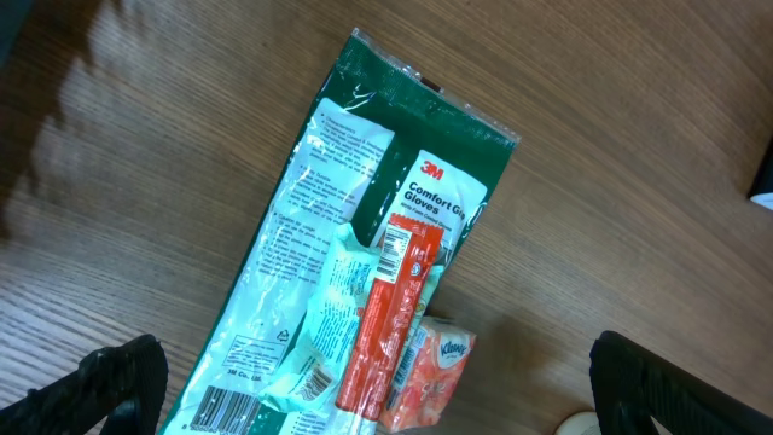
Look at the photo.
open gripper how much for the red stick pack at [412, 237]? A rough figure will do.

roughly 3 centimeters

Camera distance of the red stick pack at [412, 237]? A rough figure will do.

roughly 23 centimeters

